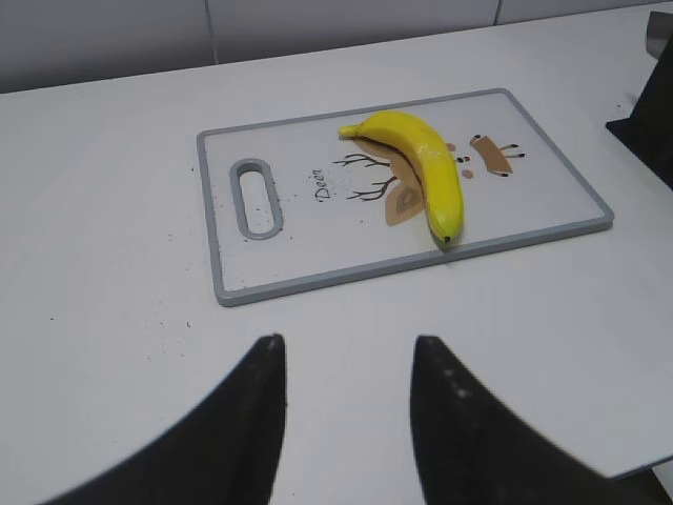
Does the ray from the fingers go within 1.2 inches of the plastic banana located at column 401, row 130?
nope
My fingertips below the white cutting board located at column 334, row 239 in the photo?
Yep.
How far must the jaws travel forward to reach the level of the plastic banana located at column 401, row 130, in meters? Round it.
The plastic banana located at column 401, row 130: 0.40 meters.
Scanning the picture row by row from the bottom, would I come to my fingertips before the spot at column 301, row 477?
Nope.
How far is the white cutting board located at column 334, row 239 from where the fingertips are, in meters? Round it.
I estimate 0.33 meters.
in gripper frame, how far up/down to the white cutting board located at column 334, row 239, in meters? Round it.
It's 0.08 meters down.
